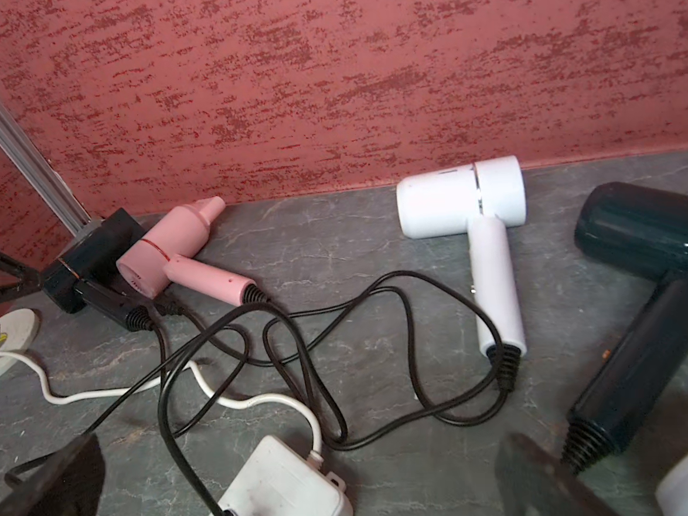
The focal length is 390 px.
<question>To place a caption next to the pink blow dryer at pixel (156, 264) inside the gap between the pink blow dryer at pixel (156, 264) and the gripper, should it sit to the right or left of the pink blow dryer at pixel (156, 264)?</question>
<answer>right</answer>
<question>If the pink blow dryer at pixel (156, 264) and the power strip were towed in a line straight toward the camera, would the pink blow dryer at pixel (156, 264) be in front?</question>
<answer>no</answer>
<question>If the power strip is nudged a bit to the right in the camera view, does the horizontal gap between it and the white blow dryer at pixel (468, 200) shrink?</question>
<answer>yes</answer>
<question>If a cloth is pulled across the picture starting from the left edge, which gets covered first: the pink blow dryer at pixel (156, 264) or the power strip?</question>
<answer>the pink blow dryer</answer>
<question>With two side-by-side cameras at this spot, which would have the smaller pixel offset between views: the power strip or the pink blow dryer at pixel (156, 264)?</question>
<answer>the pink blow dryer</answer>
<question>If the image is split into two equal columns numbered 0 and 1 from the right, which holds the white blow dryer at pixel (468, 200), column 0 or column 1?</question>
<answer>column 0</answer>
